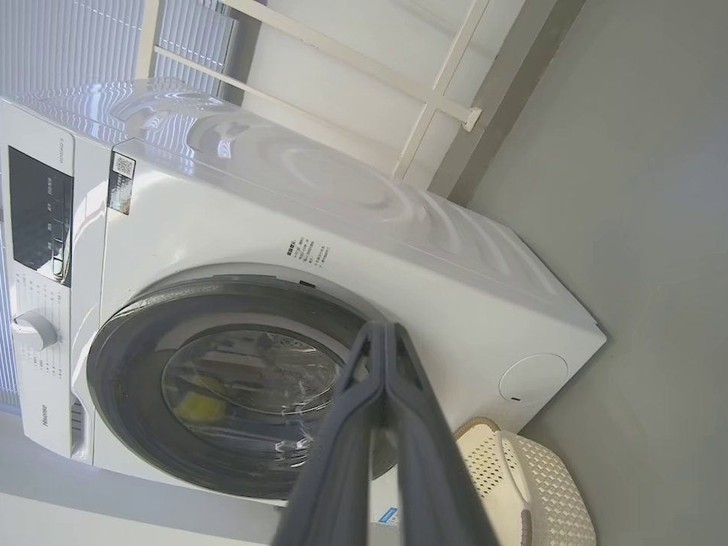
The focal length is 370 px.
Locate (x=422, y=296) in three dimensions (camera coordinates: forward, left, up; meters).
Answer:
(0.458, -0.072, -0.029)

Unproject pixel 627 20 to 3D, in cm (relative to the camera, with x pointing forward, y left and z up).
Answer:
(69.1, -51.8, 49.8)

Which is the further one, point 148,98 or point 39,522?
point 39,522

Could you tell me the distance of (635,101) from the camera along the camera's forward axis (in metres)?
0.612

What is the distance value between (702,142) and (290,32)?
86.8 centimetres

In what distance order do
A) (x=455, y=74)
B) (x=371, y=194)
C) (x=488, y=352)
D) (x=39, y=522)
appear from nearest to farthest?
(x=488, y=352) < (x=371, y=194) < (x=455, y=74) < (x=39, y=522)

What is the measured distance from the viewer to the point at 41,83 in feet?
3.293

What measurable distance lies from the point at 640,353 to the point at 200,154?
60.6 centimetres

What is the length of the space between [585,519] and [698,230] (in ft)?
1.263

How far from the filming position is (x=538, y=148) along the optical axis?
2.796 feet

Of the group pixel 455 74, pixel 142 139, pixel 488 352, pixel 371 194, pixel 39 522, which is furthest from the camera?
pixel 39 522

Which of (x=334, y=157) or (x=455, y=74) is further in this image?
(x=455, y=74)

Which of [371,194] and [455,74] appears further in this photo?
[455,74]

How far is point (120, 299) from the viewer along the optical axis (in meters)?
0.459

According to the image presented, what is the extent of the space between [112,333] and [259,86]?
2.650 feet

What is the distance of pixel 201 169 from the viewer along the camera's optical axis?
40.9 cm

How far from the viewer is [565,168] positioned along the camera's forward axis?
2.433 ft

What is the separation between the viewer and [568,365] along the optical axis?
52.0 centimetres

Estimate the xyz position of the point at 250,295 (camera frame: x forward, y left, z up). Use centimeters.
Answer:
(41.0, 12.5, -2.5)

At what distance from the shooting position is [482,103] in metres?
1.018

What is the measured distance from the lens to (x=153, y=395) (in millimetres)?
535

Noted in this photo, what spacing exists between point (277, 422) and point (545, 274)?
51.0 cm

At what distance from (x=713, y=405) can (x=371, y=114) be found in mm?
953
